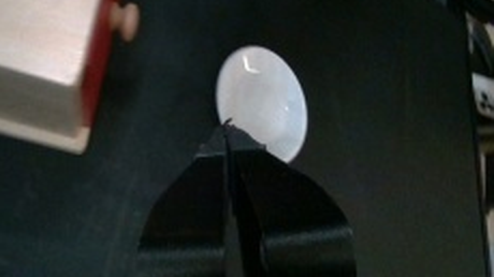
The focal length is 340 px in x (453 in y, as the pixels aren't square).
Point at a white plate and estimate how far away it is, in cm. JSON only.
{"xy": [258, 91], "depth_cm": 35.2}
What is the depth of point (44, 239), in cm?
24.9
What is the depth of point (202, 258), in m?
0.07
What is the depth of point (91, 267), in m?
0.25
